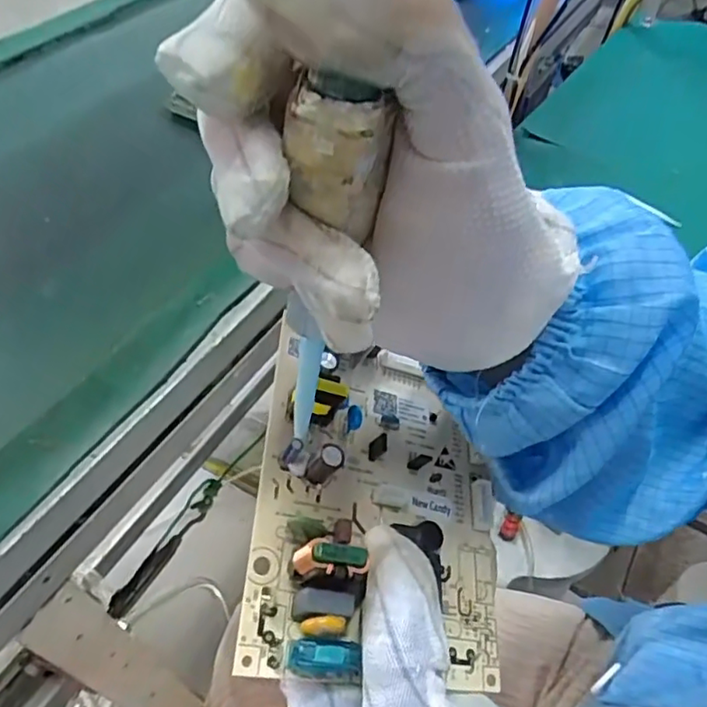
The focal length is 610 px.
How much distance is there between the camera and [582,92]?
0.786 metres

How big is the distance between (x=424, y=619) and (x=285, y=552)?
0.054 meters

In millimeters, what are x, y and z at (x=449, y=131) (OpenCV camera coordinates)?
(22, -50, 137)

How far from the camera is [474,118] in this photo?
0.444 ft

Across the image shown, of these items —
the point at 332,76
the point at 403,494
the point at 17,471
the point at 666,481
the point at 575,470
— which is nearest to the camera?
the point at 332,76

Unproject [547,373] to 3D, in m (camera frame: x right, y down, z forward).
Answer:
(0.061, 0.006, 0.188)

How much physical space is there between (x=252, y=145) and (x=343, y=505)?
138 mm

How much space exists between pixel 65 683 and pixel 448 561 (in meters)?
0.319

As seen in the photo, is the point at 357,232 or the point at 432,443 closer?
the point at 357,232

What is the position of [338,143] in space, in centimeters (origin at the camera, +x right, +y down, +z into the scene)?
(-0.3, -4.7, 13.7)

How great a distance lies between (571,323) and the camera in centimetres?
18.4

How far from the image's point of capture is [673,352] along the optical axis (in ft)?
0.607

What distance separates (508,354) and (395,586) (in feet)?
0.271

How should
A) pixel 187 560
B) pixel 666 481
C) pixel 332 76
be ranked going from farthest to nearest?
pixel 187 560, pixel 666 481, pixel 332 76

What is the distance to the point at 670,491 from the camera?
0.883ft

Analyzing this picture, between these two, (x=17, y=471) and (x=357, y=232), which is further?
(x=17, y=471)

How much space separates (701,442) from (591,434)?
11.4 cm

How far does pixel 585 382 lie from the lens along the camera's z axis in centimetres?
18.4

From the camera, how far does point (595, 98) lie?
806mm

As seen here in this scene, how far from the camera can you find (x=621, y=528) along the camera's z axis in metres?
0.273

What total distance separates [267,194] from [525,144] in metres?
0.564

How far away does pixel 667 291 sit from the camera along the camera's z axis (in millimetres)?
176

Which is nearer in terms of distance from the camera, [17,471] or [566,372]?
[566,372]
